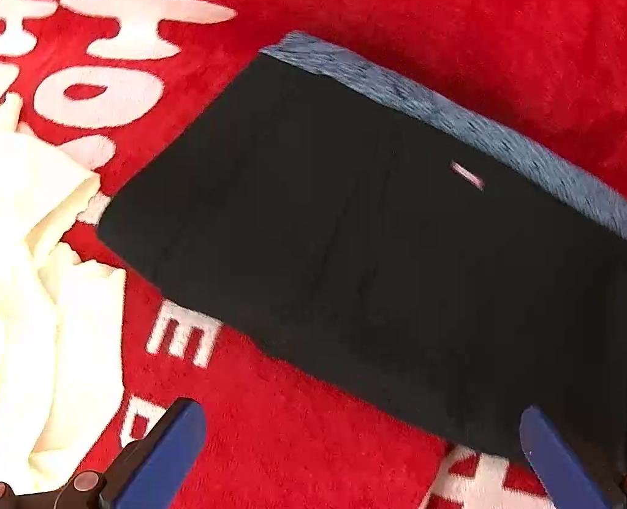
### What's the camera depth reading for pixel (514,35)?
168 mm

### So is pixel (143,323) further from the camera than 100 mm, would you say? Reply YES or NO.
YES

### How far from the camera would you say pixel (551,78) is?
178 mm

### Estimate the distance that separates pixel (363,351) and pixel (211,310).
70 mm

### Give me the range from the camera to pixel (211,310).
161 mm

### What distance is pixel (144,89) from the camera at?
238 mm

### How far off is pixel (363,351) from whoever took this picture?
165 mm

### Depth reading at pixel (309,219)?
180 mm

